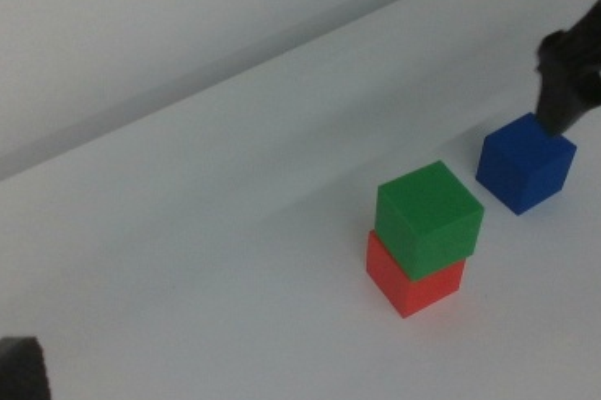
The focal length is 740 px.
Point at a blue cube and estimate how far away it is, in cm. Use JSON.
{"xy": [525, 156], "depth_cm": 55.4}
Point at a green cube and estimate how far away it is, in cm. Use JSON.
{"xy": [427, 212], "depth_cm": 45.8}
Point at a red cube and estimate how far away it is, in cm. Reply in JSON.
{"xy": [412, 295], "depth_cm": 50.2}
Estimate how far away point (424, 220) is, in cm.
45.5
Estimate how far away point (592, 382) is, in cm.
48.8
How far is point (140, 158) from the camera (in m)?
0.638
